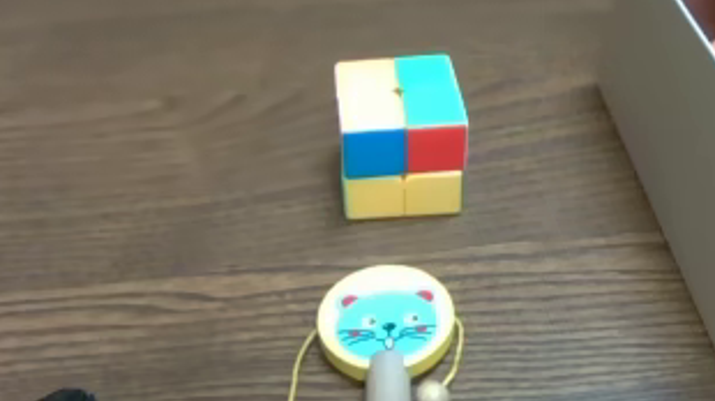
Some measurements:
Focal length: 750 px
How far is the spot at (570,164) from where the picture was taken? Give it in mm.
Approximately 341 millimetres.
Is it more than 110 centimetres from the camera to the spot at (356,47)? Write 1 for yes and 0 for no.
0
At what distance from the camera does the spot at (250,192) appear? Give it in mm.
Approximately 343 millimetres.
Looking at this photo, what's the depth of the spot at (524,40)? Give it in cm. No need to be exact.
Approximately 42 centimetres.
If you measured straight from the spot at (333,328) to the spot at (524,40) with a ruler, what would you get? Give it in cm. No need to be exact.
Approximately 22 centimetres.
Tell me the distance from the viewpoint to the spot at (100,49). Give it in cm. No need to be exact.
Approximately 43 centimetres.
